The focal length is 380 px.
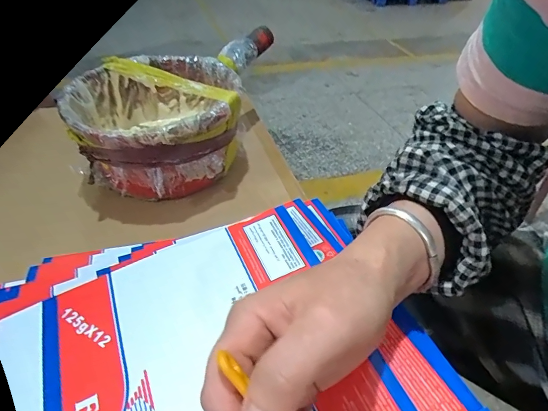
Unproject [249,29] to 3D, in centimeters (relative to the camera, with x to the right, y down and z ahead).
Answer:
(-16.4, -116.4, 250.1)

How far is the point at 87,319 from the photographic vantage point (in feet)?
0.90

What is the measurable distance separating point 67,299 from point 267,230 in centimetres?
16.1

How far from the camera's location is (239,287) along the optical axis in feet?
0.92

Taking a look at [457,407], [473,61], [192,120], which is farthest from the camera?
[192,120]

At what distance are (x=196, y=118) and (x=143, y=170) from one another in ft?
0.25

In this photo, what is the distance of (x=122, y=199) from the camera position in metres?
0.41

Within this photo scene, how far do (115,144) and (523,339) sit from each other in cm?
42.0

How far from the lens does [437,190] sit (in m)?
0.25

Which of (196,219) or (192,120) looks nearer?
(192,120)

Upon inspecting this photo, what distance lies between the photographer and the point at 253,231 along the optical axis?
316 millimetres

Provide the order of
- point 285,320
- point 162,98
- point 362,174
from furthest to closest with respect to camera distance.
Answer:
point 362,174
point 162,98
point 285,320

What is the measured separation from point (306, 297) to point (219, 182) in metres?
0.29

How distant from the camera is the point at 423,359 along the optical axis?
10.12 inches

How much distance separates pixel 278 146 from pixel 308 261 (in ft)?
5.91

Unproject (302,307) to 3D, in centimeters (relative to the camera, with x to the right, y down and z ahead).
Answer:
(1.3, 4.6, 17.2)

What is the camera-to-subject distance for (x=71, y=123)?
0.37 m

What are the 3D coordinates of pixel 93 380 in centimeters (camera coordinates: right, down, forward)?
(-11.6, 11.2, 24.3)

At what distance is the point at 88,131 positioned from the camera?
35.8cm

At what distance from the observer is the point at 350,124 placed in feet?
7.22

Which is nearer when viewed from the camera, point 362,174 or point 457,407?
point 457,407

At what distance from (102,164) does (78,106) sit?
0.08 meters

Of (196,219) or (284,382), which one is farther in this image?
(196,219)
